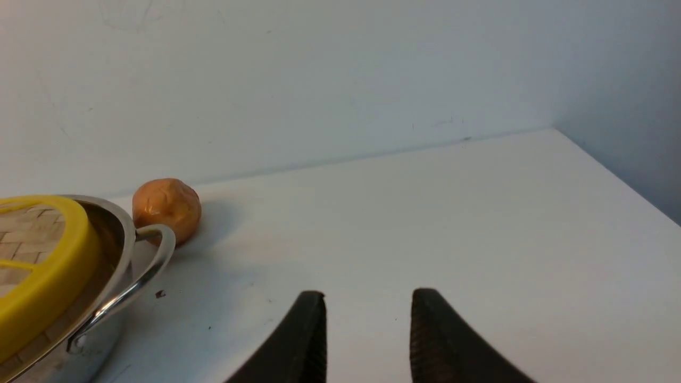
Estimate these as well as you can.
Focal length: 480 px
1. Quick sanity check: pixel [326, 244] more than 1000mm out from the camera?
no
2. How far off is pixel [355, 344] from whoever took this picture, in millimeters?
~342mm
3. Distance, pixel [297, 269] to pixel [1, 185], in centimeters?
~40.8cm
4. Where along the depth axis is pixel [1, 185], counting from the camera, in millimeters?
~577mm
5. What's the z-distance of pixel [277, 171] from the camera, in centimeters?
~59.4cm
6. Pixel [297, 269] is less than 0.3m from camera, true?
no
